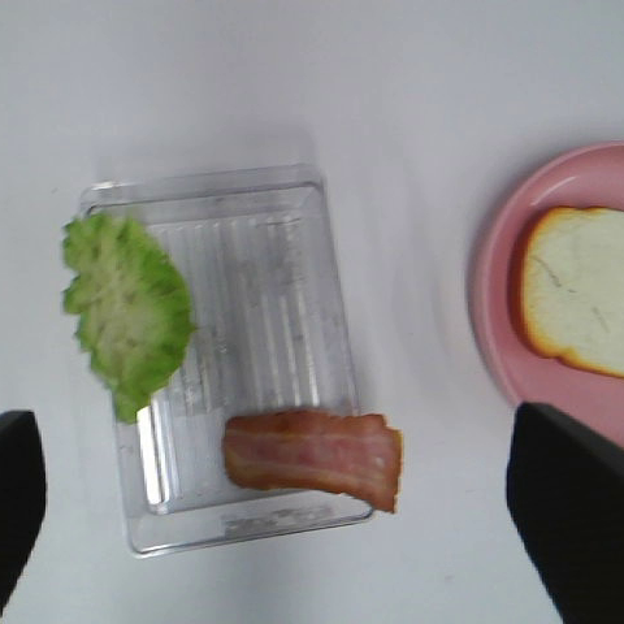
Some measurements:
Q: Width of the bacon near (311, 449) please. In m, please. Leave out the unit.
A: 0.045
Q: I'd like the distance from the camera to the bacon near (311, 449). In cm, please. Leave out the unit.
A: 38.2
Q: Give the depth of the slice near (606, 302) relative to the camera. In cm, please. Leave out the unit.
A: 39.2
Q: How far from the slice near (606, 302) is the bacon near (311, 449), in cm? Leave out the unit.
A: 19.9
